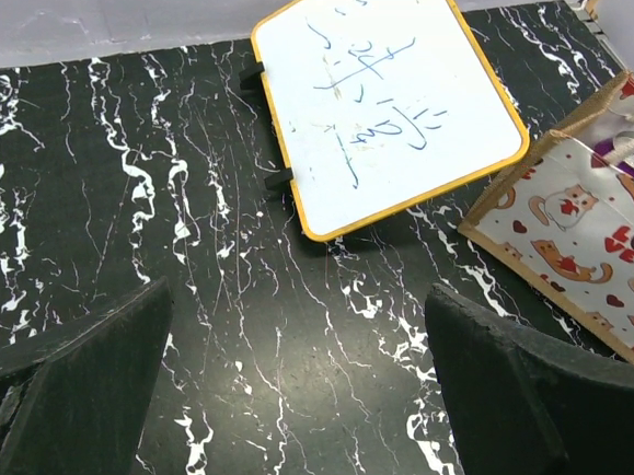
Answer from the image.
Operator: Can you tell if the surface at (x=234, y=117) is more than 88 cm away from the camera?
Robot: No.
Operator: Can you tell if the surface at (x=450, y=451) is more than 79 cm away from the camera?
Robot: No.
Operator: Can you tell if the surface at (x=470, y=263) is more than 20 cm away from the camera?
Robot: Yes.
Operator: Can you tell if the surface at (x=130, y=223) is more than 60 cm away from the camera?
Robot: No.
